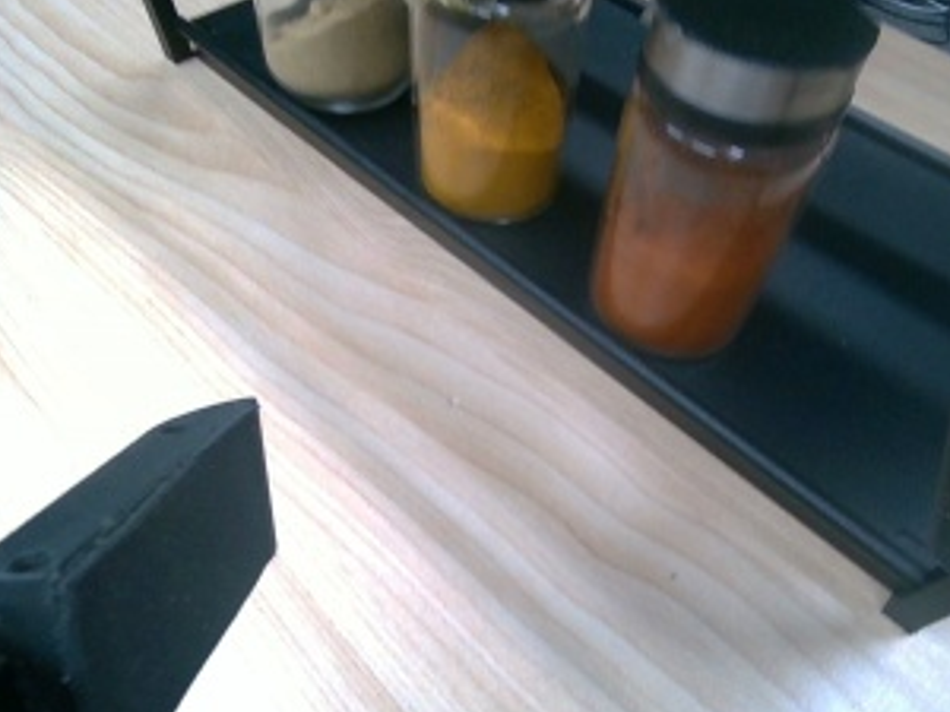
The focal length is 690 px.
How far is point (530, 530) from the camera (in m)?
0.214
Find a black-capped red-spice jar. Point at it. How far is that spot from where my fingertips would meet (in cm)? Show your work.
Where the fingertips would meet: at (588, 410), depth: about 11.2 cm
Black-capped red-spice jar: at (714, 181), depth: about 18.8 cm
Ahead = object depth - fingertip depth = 18.8 - 11.2 = 7.6 cm
Right of the fingertips: about 4.0 cm
Down from the fingertips: about -5.8 cm
Straight-line distance = sqrt(ahead^2 + right^2 + down^2) = sqrt(7.6^2 + 4.0^2 + (-5.8)^2) = 10.4 cm
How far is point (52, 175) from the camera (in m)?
0.289
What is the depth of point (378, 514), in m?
0.214
